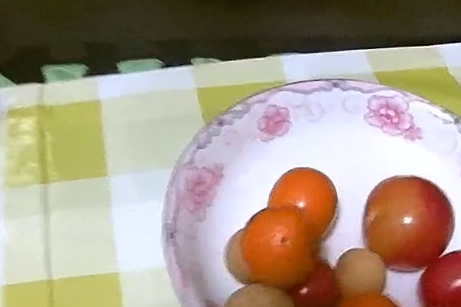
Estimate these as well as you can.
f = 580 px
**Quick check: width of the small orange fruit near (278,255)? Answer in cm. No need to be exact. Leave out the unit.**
3

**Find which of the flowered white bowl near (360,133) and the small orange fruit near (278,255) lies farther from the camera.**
flowered white bowl

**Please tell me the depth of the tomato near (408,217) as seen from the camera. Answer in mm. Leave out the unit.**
238

